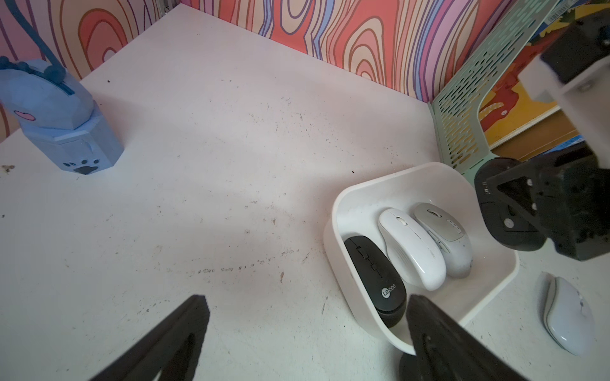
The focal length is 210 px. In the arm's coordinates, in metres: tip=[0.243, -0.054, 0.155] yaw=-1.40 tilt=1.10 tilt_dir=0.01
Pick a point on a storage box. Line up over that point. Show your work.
Storage box: at (390, 184)
Going straight down, the gripper lands at: (263, 328)
Gap right in the image ≈ 0.152 m
Gap up in the image ≈ 0.158 m
Image right, in the arm's axes = (cos(yaw), sin(yaw)) = (cos(-1.40), sin(-1.40)) = (0.170, -0.985)
Image up, in the arm's axes = (-sin(yaw), cos(yaw)) = (0.985, 0.170)
Move = gap right × image right + gap up × image up = 0.152 × (0.170, -0.985) + 0.158 × (0.985, 0.170) = (0.181, -0.123) m
Target = tip + move = (0.243, -0.054) + (0.181, -0.123) = (0.424, -0.177) m
Distance to move = √(0.181² + (-0.123)²) = 0.219 m
Lined up already (within 0.02 m)? 0.219 ≥ 0.02, so no
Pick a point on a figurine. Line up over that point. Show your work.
Figurine: at (66, 132)
Going straight down, the gripper lands at: (263, 328)
Gap right in the image ≈ -0.202 m
Gap up in the image ≈ 0.138 m
Image right, in the arm's axes = (cos(yaw), sin(yaw)) = (cos(-1.40), sin(-1.40)) = (0.170, -0.985)
Image up, in the arm's axes = (-sin(yaw), cos(yaw)) = (0.985, 0.170)
Move = gap right × image right + gap up × image up = -0.202 × (0.170, -0.985) + 0.138 × (0.985, 0.170) = (0.102, 0.222) m
Target = tip + move = (0.243, -0.054) + (0.102, 0.222) = (0.345, 0.168) m
Distance to move = √(0.102² + 0.222²) = 0.244 m
Lined up already (within 0.02 m)? 0.244 ≥ 0.02, so no
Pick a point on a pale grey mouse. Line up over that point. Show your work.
Pale grey mouse: at (439, 227)
Going straight down, the gripper lands at: (263, 328)
Gap right in the image ≈ 0.228 m
Gap up in the image ≈ 0.113 m
Image right, in the arm's axes = (cos(yaw), sin(yaw)) = (cos(-1.40), sin(-1.40)) = (0.170, -0.985)
Image up, in the arm's axes = (-sin(yaw), cos(yaw)) = (0.985, 0.170)
Move = gap right × image right + gap up × image up = 0.228 × (0.170, -0.985) + 0.113 × (0.985, 0.170) = (0.150, -0.205) m
Target = tip + move = (0.243, -0.054) + (0.150, -0.205) = (0.393, -0.259) m
Distance to move = √(0.150² + (-0.205)²) = 0.254 m
Lined up already (within 0.02 m)? 0.254 ≥ 0.02, so no
